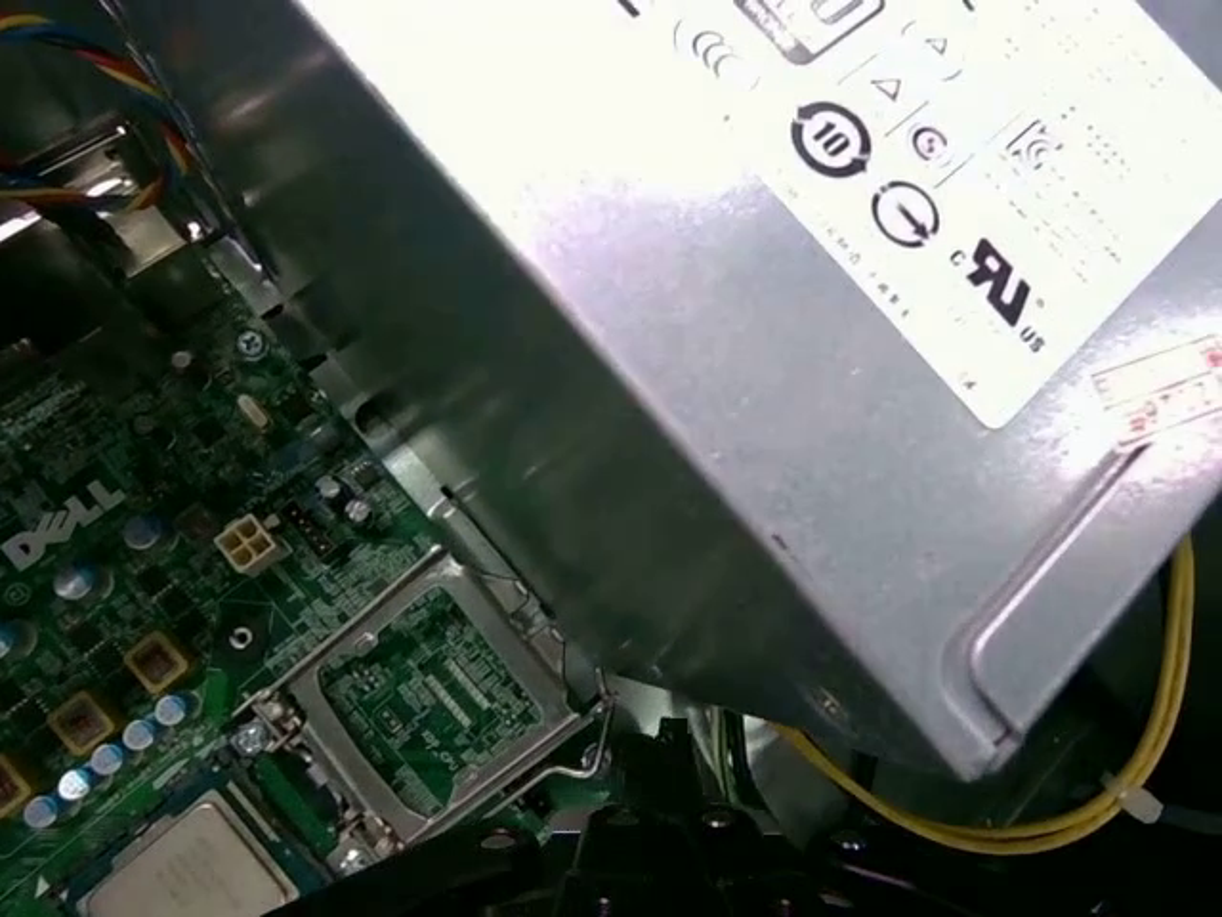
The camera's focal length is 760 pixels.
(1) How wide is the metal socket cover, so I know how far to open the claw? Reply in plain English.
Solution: About 5.2 cm, judging by the image.
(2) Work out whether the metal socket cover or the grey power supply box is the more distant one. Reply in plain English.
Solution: The metal socket cover is further away.
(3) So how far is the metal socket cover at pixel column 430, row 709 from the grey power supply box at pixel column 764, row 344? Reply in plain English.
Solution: Roughly 14.9 cm in a straight line.
